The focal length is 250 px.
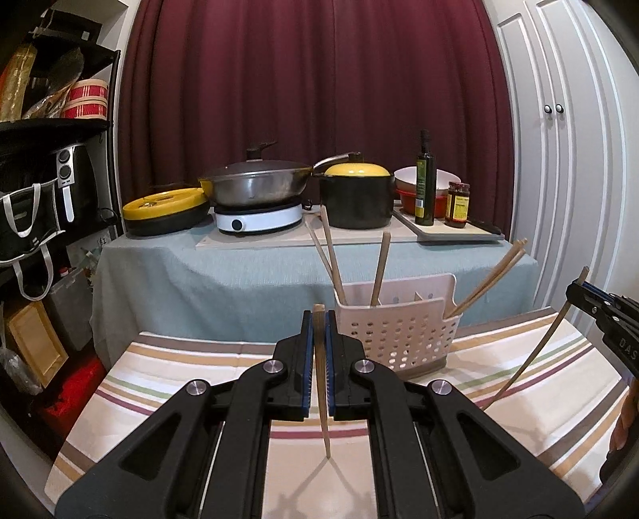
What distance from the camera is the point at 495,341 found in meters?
0.38

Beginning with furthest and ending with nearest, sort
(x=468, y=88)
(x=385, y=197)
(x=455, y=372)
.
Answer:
1. (x=468, y=88)
2. (x=385, y=197)
3. (x=455, y=372)

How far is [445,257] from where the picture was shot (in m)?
0.55

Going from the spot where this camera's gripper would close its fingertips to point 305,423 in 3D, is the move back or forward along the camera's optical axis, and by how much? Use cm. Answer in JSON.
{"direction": "forward", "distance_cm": 14.3}

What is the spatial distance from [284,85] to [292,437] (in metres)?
1.09

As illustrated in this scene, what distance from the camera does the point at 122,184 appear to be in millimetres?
793

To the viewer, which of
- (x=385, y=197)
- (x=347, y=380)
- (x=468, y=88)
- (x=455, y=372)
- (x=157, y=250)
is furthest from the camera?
(x=468, y=88)

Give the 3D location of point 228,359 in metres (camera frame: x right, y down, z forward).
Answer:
(-0.162, 0.179, 0.389)

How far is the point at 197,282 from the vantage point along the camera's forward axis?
0.52 meters

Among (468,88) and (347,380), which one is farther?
(468,88)

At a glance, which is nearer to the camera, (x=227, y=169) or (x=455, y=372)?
(x=455, y=372)

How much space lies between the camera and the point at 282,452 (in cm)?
22.8

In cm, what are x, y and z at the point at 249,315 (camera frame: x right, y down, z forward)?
(-16.1, 13.3, 53.9)

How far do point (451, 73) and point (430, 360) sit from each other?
1138 millimetres

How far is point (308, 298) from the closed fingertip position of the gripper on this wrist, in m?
0.41

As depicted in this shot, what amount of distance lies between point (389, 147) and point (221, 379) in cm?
99.0

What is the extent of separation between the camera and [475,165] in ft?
2.80

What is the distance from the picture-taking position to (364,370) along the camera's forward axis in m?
0.07

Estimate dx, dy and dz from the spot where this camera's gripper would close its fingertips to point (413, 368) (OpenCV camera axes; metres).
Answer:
(0.143, 0.135, 0.200)

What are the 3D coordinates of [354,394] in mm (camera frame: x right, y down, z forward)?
(11, 42, 68)

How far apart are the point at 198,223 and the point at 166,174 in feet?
1.54

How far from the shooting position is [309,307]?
0.54 metres

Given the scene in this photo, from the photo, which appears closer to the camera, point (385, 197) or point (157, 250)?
point (157, 250)

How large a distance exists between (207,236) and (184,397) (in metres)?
0.65

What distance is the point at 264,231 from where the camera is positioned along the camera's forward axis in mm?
632

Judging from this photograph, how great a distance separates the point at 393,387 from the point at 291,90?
1064 millimetres

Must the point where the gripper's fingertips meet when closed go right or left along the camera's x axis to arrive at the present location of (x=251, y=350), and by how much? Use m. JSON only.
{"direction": "left", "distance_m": 0.125}
